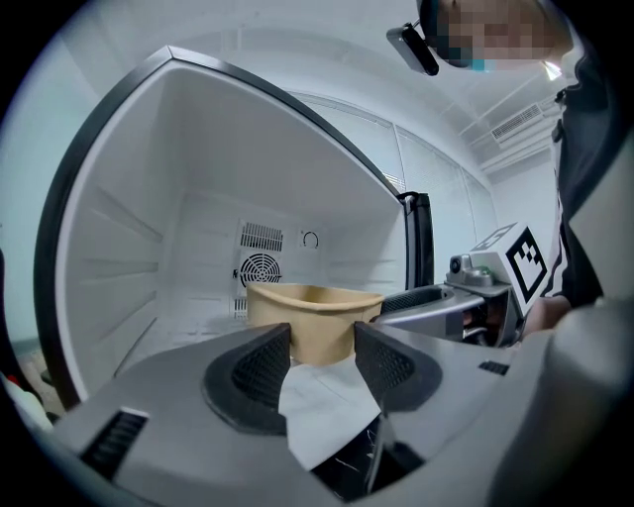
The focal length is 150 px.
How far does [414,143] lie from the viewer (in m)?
1.097

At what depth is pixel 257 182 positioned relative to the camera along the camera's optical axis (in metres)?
0.203

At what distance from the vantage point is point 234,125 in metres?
0.106

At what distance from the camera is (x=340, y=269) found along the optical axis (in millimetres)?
361

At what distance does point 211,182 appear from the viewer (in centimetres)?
19.8

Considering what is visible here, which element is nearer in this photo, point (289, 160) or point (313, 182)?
point (289, 160)

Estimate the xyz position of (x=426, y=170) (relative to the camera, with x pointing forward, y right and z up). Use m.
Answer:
(1.069, 0.948, 0.732)

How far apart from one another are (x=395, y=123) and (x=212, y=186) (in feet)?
5.394

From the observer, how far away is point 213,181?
0.637 feet

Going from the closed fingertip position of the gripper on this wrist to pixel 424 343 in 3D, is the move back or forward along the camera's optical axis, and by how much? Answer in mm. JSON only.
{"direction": "back", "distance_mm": 57}

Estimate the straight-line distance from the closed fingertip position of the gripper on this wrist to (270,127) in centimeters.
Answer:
18.4

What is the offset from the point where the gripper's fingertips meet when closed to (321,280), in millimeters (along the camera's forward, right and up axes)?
(277, -4, -20)

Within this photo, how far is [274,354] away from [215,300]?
22.5 centimetres

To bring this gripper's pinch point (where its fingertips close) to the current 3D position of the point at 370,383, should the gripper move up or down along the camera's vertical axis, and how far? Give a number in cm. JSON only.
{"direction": "down", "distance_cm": 2.7}

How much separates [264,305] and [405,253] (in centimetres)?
25.7

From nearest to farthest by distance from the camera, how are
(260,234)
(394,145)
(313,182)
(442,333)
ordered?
(442,333) < (313,182) < (260,234) < (394,145)

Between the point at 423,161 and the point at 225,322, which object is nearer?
the point at 225,322

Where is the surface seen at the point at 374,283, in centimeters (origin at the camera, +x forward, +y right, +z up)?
(28.9, 11.1, -6.2)

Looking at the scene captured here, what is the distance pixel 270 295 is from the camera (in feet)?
0.341

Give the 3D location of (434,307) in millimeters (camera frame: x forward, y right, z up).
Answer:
(103, 95, -46)

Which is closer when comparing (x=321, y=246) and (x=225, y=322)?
(x=225, y=322)

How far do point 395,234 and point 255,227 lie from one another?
27.9 centimetres

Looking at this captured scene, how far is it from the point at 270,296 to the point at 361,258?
0.825ft

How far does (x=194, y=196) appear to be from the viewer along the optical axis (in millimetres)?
210

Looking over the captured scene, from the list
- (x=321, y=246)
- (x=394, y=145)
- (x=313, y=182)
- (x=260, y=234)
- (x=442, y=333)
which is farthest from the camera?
(x=394, y=145)

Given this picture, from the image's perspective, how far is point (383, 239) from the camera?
0.286 metres

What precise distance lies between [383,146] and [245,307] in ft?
4.402
